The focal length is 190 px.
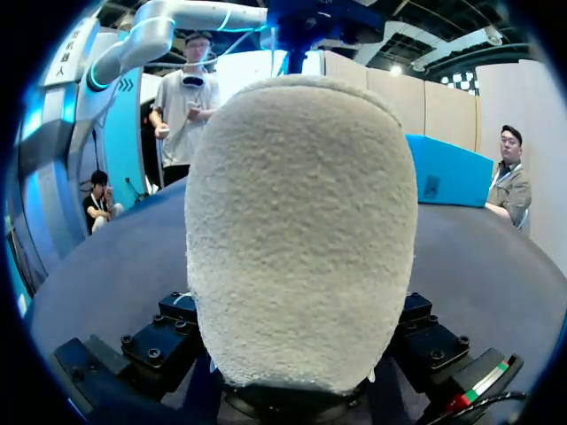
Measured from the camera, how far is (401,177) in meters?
0.047

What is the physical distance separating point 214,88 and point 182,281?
137.1cm

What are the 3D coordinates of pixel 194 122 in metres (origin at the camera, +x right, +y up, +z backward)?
(-0.619, 0.580, -0.907)

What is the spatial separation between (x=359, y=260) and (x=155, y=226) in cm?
30.3

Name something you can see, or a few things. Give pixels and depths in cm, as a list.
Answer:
- shoe (301, 230): 4.4 cm

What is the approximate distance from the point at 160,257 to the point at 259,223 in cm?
19.4

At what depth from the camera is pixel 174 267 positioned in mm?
155

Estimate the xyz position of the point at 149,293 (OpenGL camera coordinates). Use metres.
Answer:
(-0.132, -0.068, -0.119)

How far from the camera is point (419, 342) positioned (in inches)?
1.75

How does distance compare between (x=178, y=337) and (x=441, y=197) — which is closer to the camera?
(x=178, y=337)

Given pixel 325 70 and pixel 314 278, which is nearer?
pixel 314 278

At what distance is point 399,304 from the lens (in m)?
0.050

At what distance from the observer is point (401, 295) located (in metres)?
0.050

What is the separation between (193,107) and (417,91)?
2486 mm

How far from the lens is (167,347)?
0.041 metres

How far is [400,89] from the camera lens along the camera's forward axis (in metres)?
1.657

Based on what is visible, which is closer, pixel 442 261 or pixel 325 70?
pixel 442 261

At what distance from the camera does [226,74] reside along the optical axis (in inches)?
53.78
